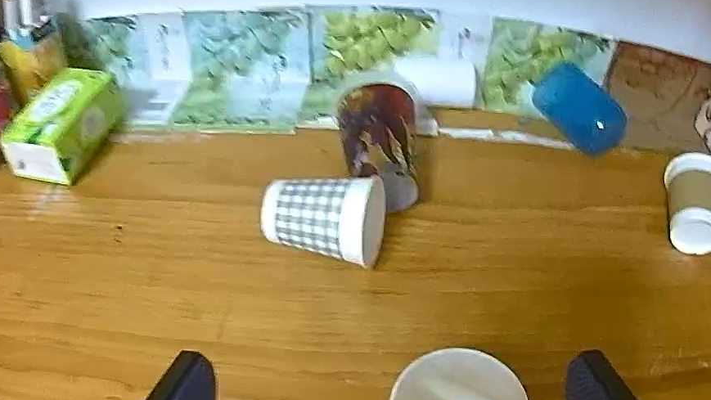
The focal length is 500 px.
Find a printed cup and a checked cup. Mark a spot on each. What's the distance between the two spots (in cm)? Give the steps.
Printed cup: pixel (378, 134), depth ~ 42.7 cm
Checked cup: pixel (325, 220), depth ~ 37.0 cm
Difference in the image plane ~ 8.3 cm
Depth difference = 42.7 - 37.0 = 5.7 cm
Straight-line distance = sqrt(difference in the image plane**2 + depth difference**2) = sqrt(8.3**2 + 5.7**2) = 10.1 cm
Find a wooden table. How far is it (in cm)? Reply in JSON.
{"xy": [221, 314], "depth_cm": 36.8}
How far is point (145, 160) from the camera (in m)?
0.49
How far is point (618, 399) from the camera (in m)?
0.09
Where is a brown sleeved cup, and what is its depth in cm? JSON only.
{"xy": [695, 204], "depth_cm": 41.4}
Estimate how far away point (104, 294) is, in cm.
37.1
